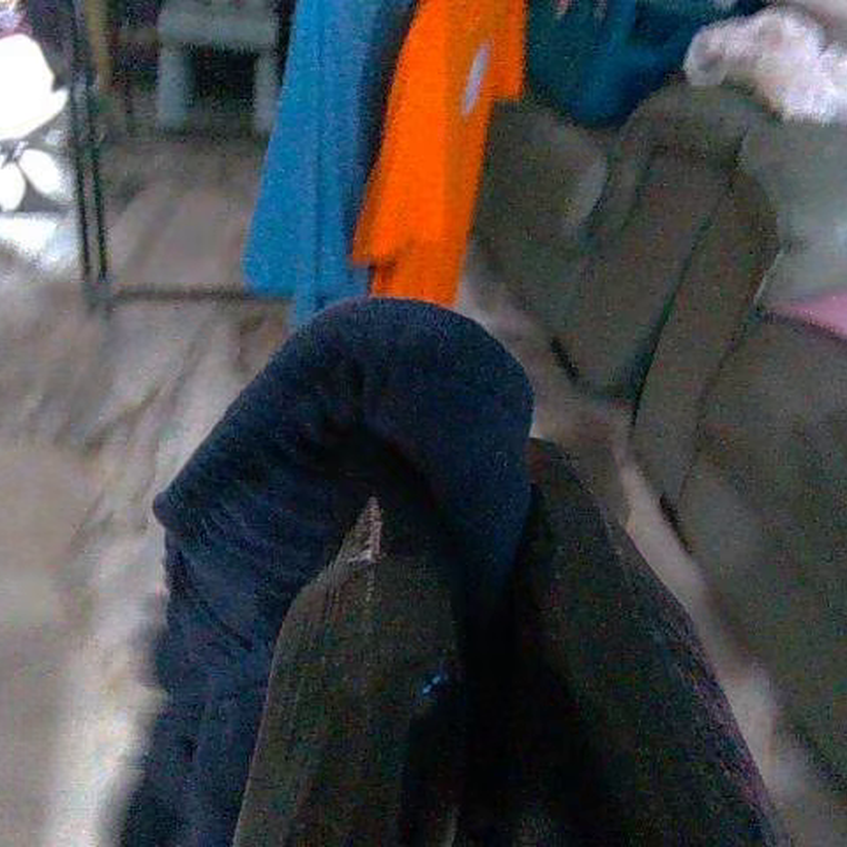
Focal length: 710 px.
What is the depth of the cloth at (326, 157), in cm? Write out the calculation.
Real size ≈ 10.0 cm
Endpoints: (268, 148), (371, 165)
Size in pixels = sqrt((371 - 268)^2 + (165 - 148)^2) = 104 px
Distance from the camera = focal length * real size / size in pixels = 710 * 10.0 / 104 = 68.3 cm
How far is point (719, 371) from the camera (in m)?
0.914
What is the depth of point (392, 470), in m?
0.075
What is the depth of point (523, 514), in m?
0.072
